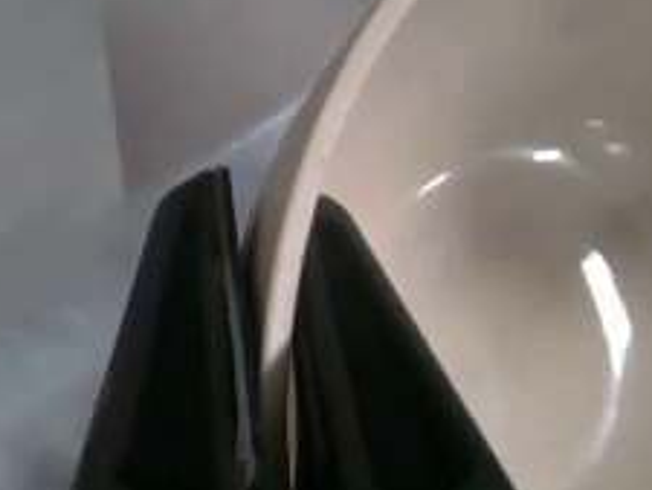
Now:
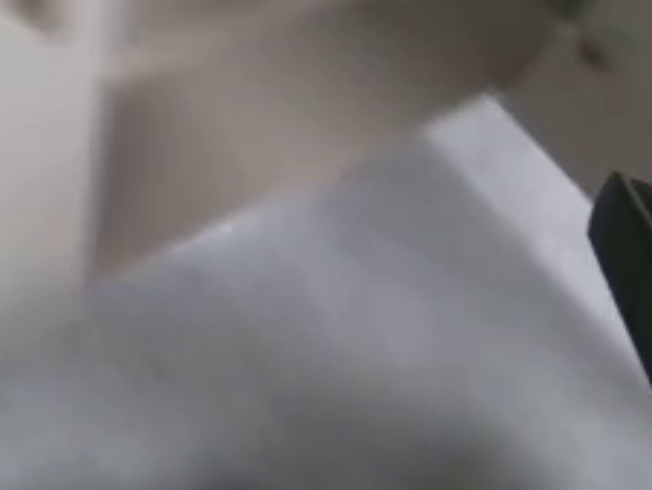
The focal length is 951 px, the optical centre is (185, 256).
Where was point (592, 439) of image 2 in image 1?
out of view
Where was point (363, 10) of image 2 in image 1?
out of view
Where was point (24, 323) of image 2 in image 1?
[63, 250]
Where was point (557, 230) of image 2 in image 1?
out of view
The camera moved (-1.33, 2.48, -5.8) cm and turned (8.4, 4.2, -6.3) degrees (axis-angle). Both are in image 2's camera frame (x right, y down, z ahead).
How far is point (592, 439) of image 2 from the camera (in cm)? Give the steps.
In image 1: out of view, so can't triangulate
Depth ~ 79.1 cm
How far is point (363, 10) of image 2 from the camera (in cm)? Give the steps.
In image 1: out of view, so can't triangulate
Depth ~ 74.5 cm
